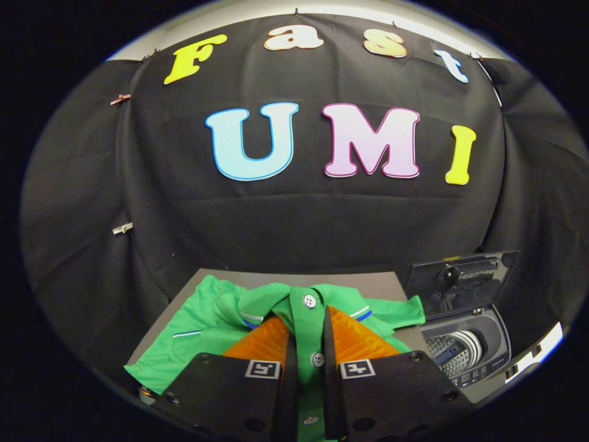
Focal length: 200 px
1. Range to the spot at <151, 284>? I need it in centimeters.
About 83.6 cm.
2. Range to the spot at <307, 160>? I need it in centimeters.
About 67.0 cm.
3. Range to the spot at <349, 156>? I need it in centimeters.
About 65.4 cm.
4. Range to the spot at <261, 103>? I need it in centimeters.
About 58.4 cm.
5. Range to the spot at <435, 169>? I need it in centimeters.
About 63.3 cm.
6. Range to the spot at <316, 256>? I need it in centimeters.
About 81.6 cm.
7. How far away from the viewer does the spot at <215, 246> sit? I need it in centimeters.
83.2 cm or so.
